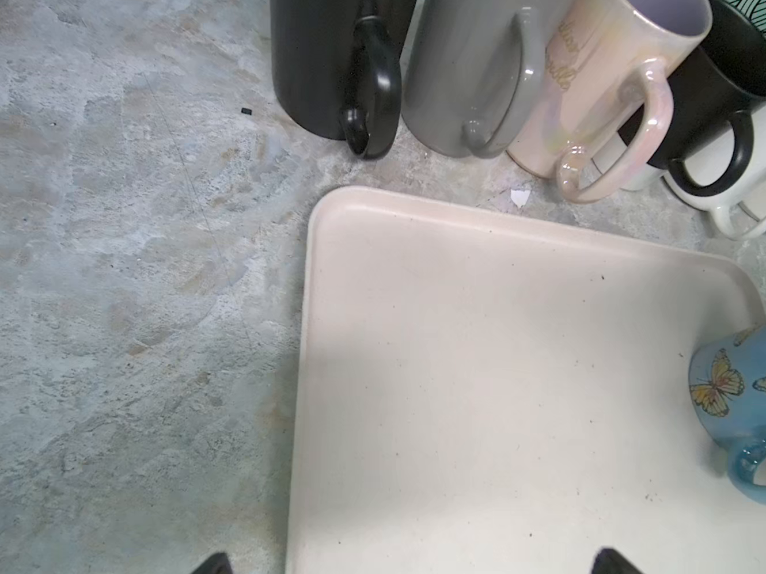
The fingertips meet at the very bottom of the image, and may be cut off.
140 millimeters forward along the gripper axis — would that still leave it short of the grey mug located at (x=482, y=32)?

Yes

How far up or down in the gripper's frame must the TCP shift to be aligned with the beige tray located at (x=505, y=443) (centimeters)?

Down 7.0 centimeters

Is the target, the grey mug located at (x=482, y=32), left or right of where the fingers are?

Right

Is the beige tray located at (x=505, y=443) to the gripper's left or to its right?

Right

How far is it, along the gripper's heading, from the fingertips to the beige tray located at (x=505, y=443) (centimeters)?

12.4 centimeters

